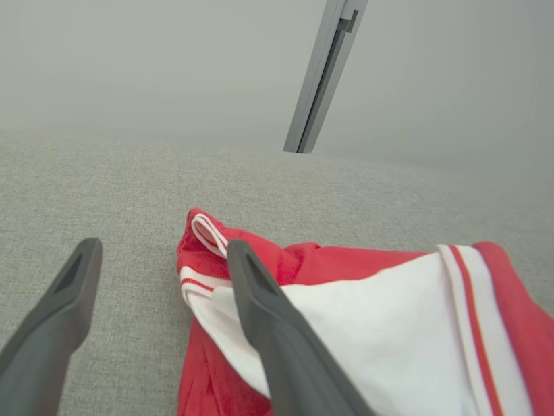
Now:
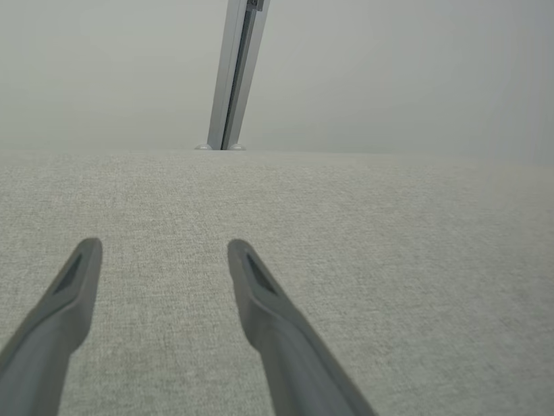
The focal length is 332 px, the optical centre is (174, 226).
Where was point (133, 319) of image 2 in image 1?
hidden
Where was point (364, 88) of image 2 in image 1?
[444, 109]
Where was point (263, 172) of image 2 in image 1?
[346, 173]
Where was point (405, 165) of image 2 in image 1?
[475, 180]
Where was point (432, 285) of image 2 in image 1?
hidden
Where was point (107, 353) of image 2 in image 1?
hidden
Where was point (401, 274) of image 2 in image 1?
hidden
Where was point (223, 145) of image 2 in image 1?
[299, 152]
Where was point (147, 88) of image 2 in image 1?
[236, 96]
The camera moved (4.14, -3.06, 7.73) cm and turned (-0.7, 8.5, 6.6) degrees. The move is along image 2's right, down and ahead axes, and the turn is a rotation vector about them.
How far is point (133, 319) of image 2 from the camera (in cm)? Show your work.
Same point in image 1: hidden, so can't triangulate
Depth: about 15.6 cm
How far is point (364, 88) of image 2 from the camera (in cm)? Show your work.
Same point in image 1: (444, 109)
Lens distortion: too large to triangulate
Depth: about 60.7 cm
